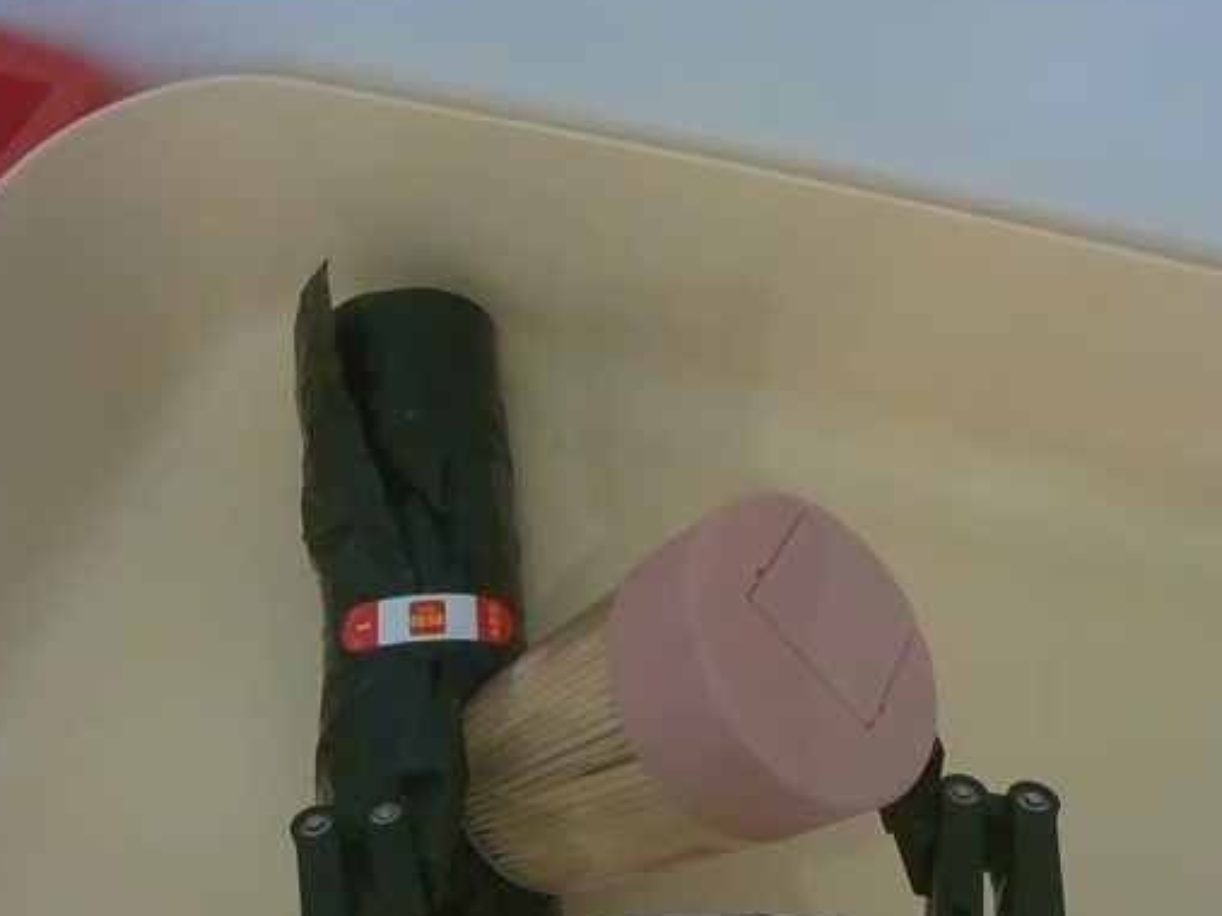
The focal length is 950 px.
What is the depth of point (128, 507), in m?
0.249
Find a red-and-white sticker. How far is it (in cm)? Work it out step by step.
Pixel: (386, 623)
Endpoints: (340, 625), (511, 616)
Span in the image = sqrt((511 - 340)**2 + (625 - 616)**2) = 171 px
Real span ~ 3.6 cm
Depth = focal length * real span / span in the image = 950 * 3.6 / 171 = 20.0 cm
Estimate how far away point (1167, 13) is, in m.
0.156
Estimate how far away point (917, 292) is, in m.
0.211
